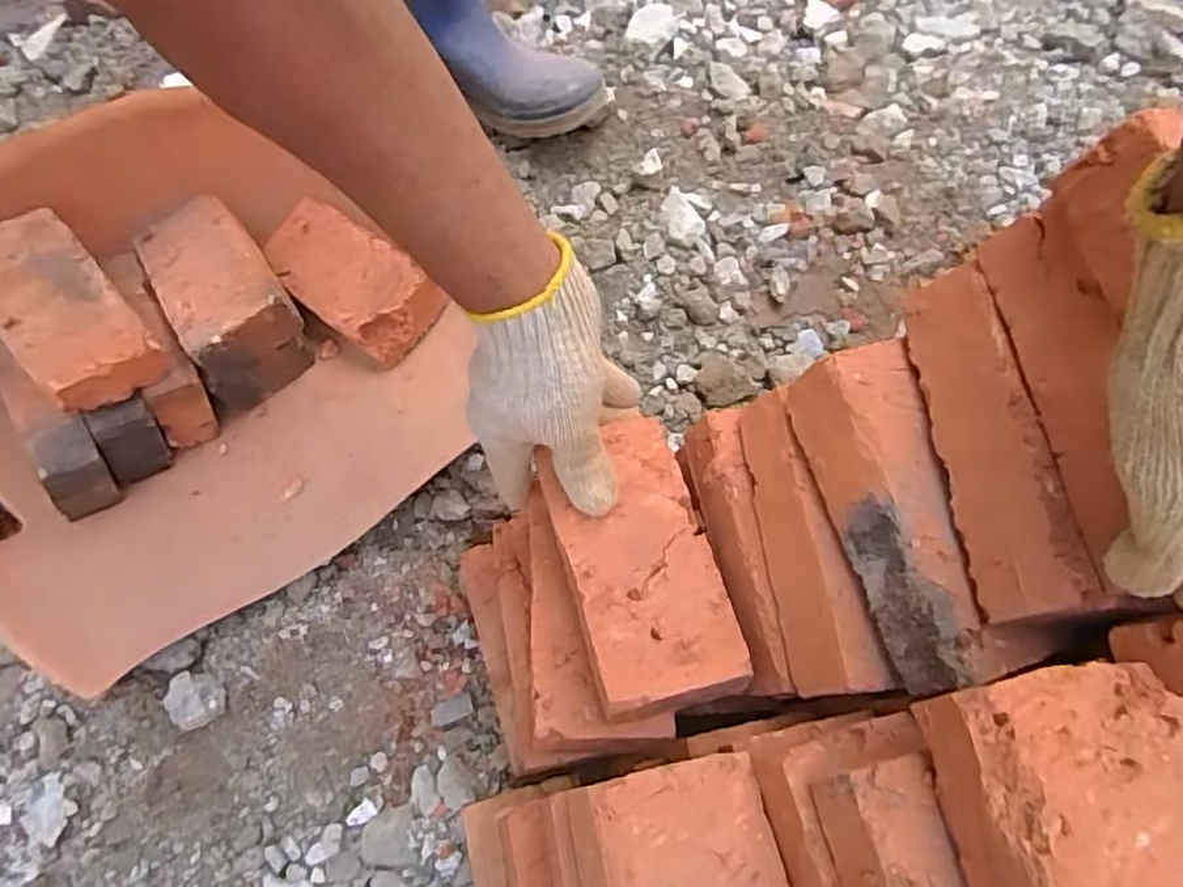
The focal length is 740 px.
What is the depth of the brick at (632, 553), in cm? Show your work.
Opposite edges: (604, 425), (688, 706)
Physical size ≈ 16.4 cm
Apparent size = √((688 − 604)² + (706 − 425)²) = 293 px
Distance = focal length × physical size ÷ apparent size = 740 × 16.4 ÷ 293 = 41.4 cm
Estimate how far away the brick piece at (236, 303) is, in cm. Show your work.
Opposite edges: (167, 216), (278, 392)
Physical size ≈ 17.0 cm
Apparent size = √((278 − 167)² + (392 − 216)²) = 208 px
Distance = focal length × physical size ÷ apparent size = 740 × 17.0 ÷ 208 = 60.5 cm
